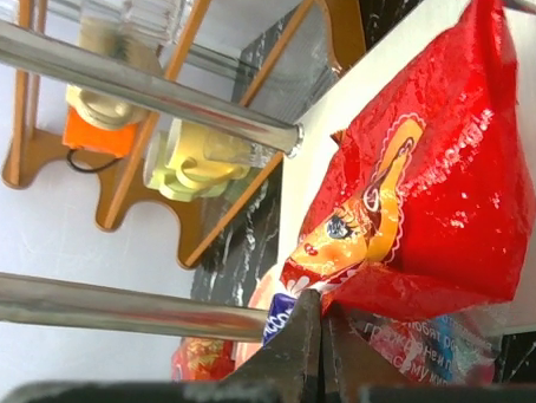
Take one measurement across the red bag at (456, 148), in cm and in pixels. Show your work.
Actual size ≈ 7.8 cm
Edge pixels: (383, 316), (508, 31)
Size in the image = √((508 − 383)² + (316 − 31)²) = 311 px
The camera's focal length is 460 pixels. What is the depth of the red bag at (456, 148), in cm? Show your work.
Depth = focal length × actual size / size in the image = 460 × 7.8 / 311 = 11.5 cm
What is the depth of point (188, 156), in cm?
56.8
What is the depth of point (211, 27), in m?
0.751
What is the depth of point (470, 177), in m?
0.112
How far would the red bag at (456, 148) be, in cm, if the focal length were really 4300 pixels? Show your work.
Depth = focal length × actual size / size in the image = 4300 × 7.8 / 311 = 107.8 cm
